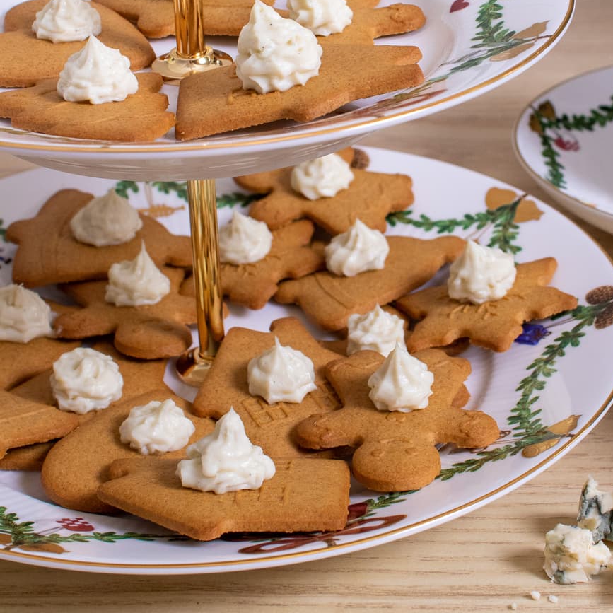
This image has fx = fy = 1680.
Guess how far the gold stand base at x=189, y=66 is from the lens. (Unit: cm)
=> Approximately 49.2 cm.
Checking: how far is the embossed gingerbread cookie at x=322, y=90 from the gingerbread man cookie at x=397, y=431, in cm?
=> Around 10.5 cm, point to point.
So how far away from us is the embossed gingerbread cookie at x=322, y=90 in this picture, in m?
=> That's 0.445 m.
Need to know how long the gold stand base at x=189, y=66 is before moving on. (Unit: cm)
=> It comes to about 2.3 cm.
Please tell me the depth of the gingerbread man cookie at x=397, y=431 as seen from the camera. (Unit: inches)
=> Maybe 19.1 in.
